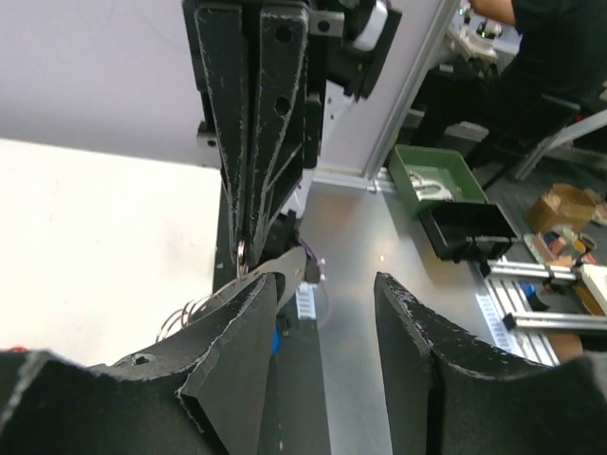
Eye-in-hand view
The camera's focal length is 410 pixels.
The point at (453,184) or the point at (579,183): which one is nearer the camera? The point at (453,184).
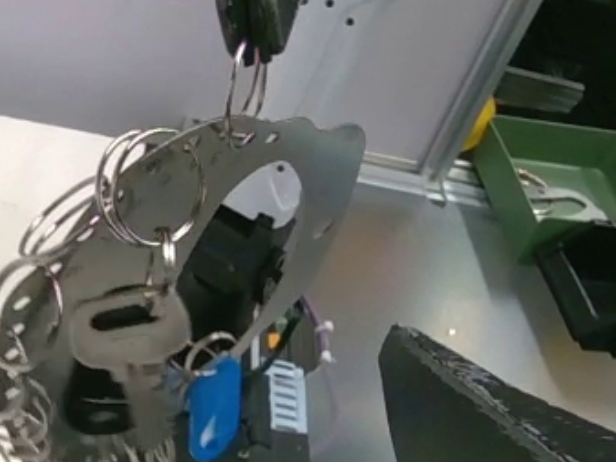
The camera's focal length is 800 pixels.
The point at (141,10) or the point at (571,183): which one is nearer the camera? The point at (141,10).
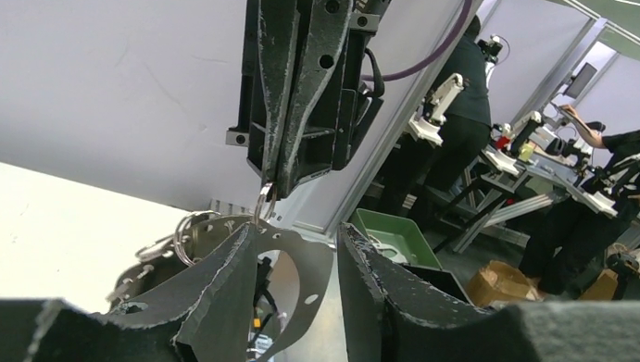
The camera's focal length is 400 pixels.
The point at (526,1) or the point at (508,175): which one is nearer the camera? The point at (508,175).
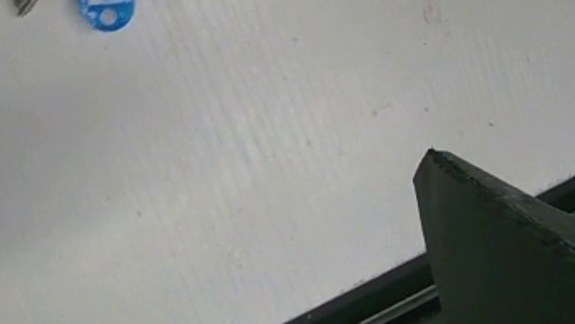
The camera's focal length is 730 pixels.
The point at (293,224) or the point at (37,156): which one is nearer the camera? The point at (37,156).
